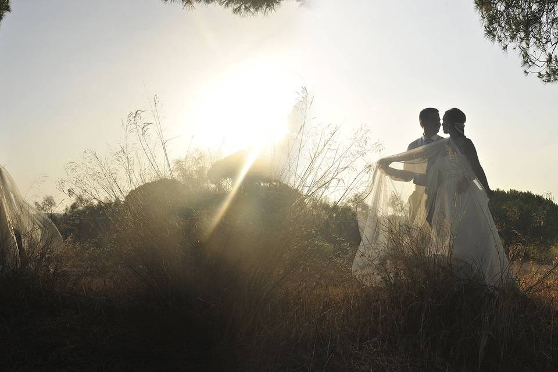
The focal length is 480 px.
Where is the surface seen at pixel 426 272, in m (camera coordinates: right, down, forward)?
(1.01, 0.59, 3.25)

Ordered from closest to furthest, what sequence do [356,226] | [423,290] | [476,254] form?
[423,290] < [476,254] < [356,226]

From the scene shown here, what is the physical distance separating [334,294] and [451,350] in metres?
1.05

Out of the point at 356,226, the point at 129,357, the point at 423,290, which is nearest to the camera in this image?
the point at 129,357

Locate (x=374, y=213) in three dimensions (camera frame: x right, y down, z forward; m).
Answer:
(0.94, 0.26, 4.66)

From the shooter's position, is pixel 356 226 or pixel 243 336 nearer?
pixel 243 336

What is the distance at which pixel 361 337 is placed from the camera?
301 centimetres

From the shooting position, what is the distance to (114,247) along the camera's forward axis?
3529 millimetres

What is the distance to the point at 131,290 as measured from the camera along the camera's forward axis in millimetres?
3352

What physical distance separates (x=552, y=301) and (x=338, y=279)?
64.9 inches

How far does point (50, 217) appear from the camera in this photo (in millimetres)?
5156

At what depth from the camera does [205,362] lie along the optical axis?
8.77 ft

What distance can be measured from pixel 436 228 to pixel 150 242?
2178 mm

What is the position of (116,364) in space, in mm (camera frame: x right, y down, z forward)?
(-889, 978, 2604)

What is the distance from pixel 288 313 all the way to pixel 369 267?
3.92ft

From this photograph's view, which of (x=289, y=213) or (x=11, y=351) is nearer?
(x=11, y=351)

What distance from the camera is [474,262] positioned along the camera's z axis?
371 cm

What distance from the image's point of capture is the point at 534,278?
16.0 feet

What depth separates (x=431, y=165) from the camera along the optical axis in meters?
4.40

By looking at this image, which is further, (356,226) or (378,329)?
(356,226)

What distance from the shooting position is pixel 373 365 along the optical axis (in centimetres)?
270

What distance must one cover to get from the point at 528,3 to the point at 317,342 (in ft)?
18.7

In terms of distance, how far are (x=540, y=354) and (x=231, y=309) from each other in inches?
75.4
